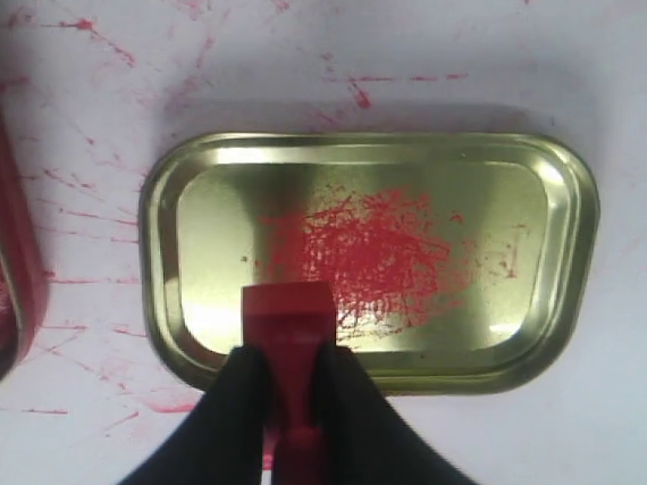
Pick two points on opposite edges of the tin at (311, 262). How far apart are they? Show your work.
True size ≈ 14.1 cm
Endpoints: (142, 262), (588, 264)
Size in the image = √((588 - 142)² + (264 - 262)²) = 446 px
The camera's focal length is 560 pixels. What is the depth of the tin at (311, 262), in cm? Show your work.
Distance from the camera = focal length · true size / size in the image = 560 · 14.1 / 446 = 17.7 cm
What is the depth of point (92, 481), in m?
0.203
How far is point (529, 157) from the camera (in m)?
0.167
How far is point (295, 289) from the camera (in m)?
0.125
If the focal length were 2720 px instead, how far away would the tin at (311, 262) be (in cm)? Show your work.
Distance from the camera = focal length · true size / size in the image = 2720 · 14.1 / 446 = 86.0 cm
